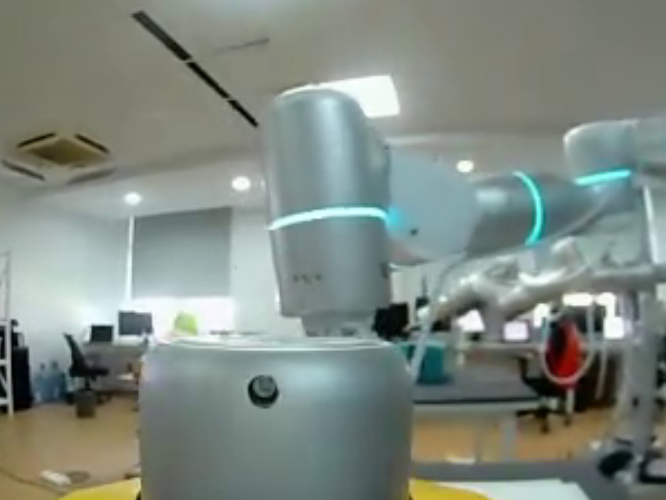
Prompt: Depth reading at point (226, 266)?
Response: 5.64 m

Prompt: What's the extra depth of point (443, 50) beyond point (21, 496)?
Response: 0.84 m

Prompt: Quick sanity check: point (655, 286) more than 3 m out from the camera? True or false?
Response: false

